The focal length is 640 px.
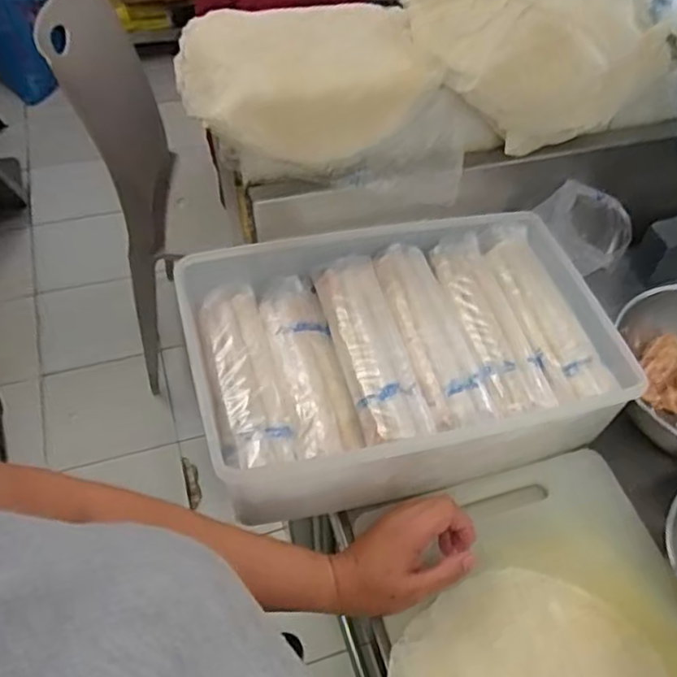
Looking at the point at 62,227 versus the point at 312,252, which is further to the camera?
the point at 62,227

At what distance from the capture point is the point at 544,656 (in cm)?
48.6

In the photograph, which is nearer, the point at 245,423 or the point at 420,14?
the point at 245,423

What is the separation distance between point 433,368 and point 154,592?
1.200 feet

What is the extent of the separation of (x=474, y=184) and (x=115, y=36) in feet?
3.150

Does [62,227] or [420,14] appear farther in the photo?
[62,227]

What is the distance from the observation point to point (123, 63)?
4.410 feet

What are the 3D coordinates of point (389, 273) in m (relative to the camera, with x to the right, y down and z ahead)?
(0.057, -0.064, 0.668)

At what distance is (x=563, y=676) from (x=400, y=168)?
0.477 m

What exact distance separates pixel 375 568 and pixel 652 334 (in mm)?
429

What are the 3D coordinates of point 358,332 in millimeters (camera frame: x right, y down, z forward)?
(23, -2, 605)

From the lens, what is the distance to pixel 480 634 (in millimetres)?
499

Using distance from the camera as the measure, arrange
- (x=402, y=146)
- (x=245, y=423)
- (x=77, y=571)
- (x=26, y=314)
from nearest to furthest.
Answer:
(x=77, y=571), (x=245, y=423), (x=402, y=146), (x=26, y=314)

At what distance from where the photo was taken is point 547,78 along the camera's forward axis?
1.902 ft

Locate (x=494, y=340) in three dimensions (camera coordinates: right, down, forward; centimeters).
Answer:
(15.3, 0.4, 60.7)

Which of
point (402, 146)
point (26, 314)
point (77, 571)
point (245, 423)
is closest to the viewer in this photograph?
point (77, 571)

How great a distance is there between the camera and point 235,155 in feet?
1.939

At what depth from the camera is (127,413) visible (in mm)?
1752

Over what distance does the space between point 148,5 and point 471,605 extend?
2692 mm

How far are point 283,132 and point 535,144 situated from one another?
25.3 centimetres

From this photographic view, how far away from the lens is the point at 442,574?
1.566 feet

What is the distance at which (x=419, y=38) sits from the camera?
62.4 cm

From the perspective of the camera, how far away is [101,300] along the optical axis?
83.00 inches
